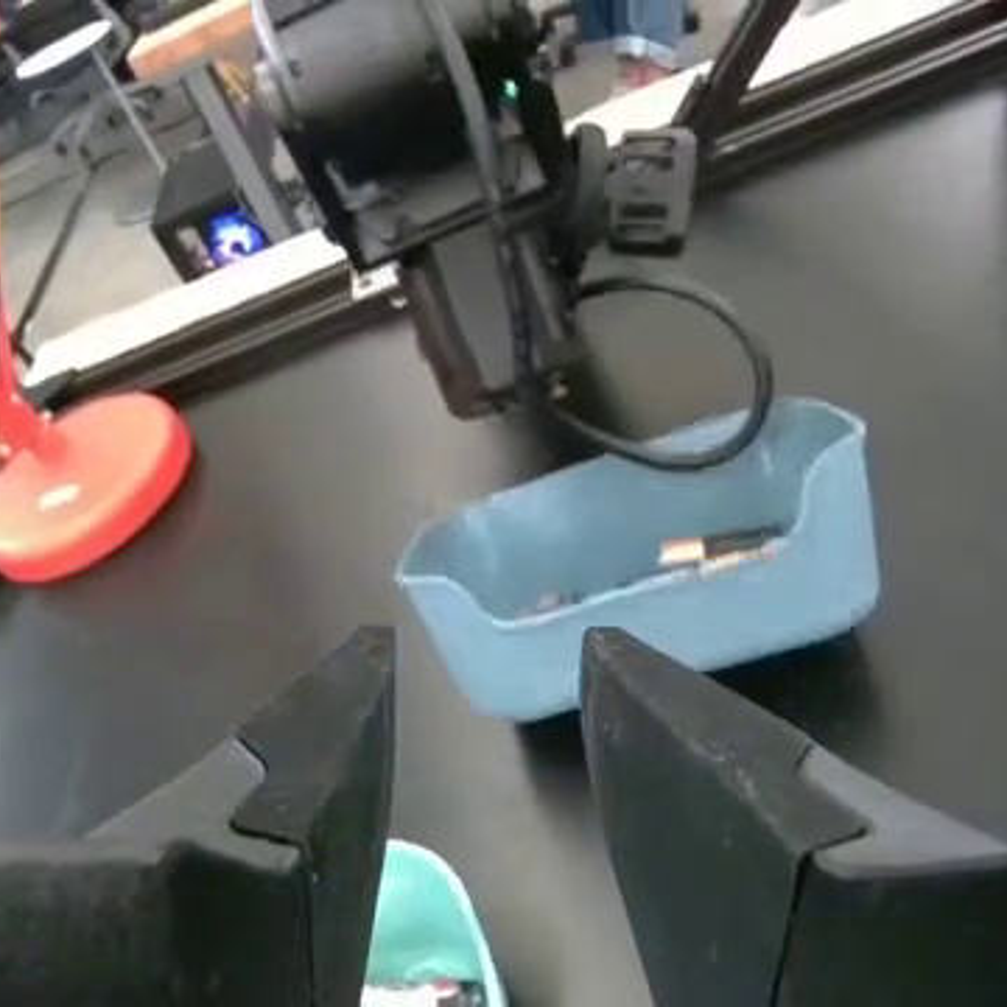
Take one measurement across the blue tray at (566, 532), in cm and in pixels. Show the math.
Actual size ≈ 14.6 cm
Edges: (430, 638), (867, 499)
Size in pixels = √((867 − 430)² + (638 − 499)²) = 459 px
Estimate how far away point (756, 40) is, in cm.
57.0
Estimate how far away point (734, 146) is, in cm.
59.0
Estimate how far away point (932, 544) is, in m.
0.333
